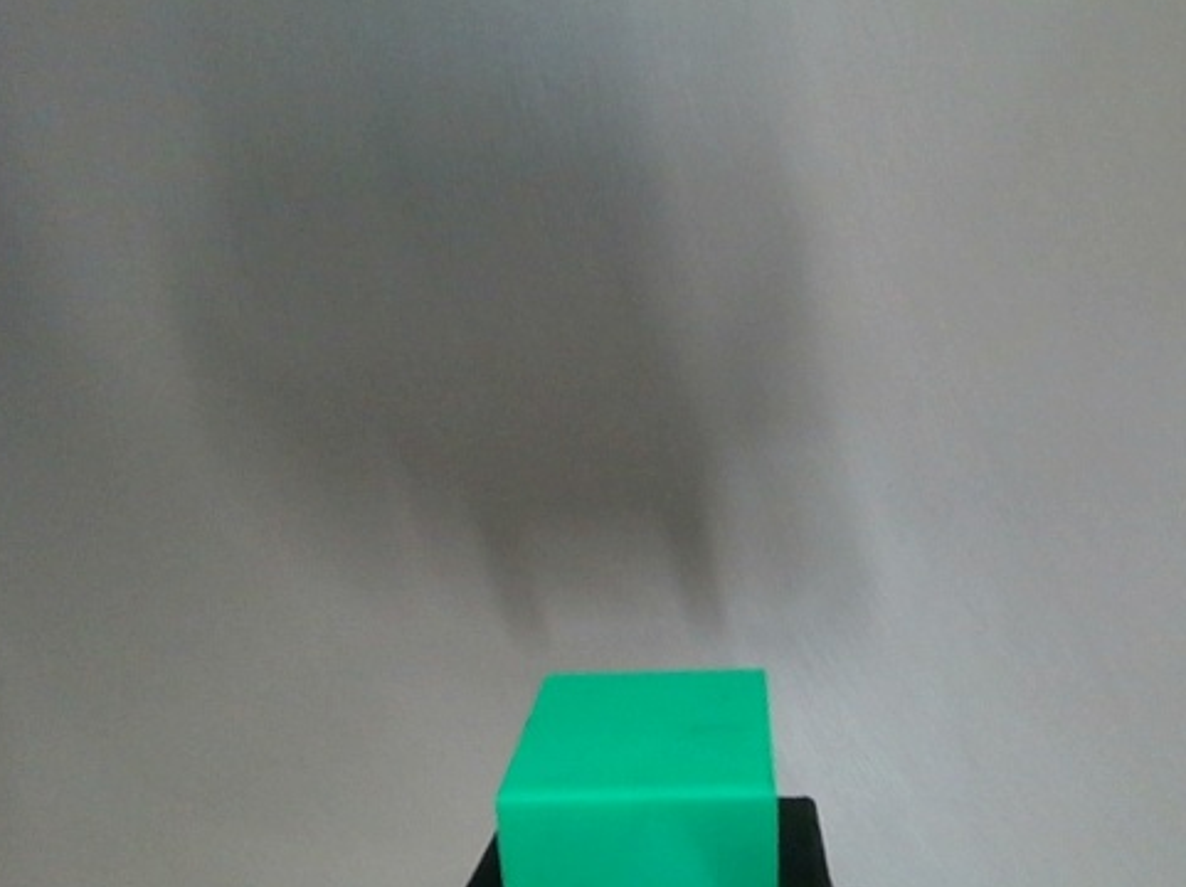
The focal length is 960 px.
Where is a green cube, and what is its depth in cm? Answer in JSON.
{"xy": [637, 794], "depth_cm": 12.0}
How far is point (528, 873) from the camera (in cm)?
12.1
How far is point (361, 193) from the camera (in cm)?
21.6
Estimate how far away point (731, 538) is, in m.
0.228
